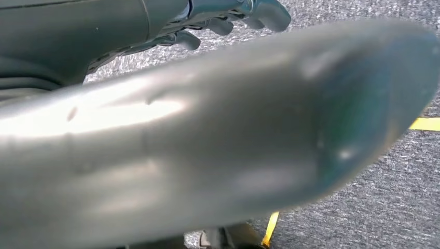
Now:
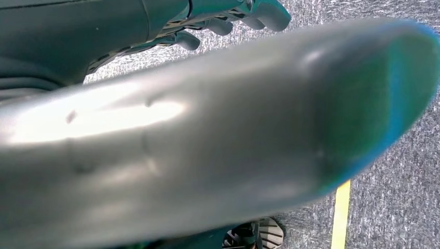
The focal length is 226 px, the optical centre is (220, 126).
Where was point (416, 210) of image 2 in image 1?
out of view
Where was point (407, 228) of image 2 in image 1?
out of view
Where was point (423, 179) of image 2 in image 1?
out of view
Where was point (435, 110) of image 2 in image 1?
out of view
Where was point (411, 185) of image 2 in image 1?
out of view
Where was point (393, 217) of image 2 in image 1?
out of view
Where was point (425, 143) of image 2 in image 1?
out of view
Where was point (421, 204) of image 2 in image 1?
out of view
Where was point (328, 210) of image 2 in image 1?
out of view
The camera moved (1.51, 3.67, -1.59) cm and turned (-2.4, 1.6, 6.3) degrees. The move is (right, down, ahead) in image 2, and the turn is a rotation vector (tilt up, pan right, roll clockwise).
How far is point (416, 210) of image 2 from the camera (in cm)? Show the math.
In image 1: out of view, so can't triangulate
Depth by eye ≈ 33.1 cm
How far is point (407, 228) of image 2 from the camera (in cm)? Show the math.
In image 1: out of view, so can't triangulate
Depth by eye ≈ 33.5 cm
